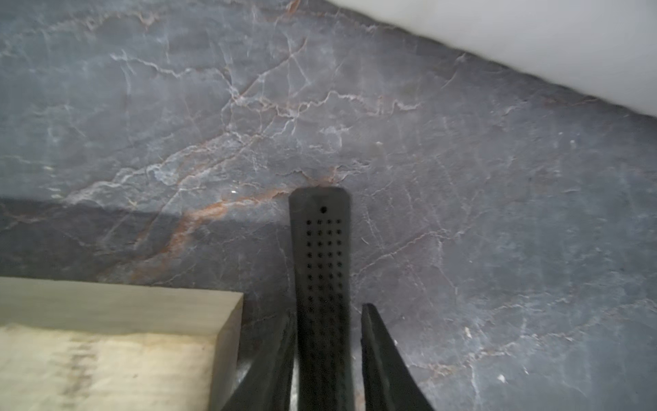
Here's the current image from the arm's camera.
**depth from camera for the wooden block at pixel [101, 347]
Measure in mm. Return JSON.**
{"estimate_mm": 64}

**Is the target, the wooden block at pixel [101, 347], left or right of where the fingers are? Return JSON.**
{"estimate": "left"}

